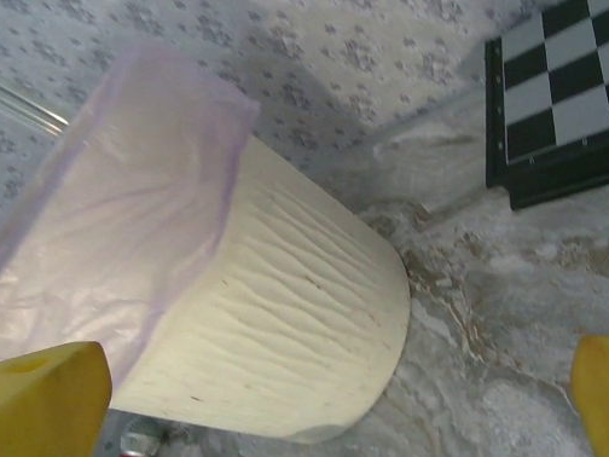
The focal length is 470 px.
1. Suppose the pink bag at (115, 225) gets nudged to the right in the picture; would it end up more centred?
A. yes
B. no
A
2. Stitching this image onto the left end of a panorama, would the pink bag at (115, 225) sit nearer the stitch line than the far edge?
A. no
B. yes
A
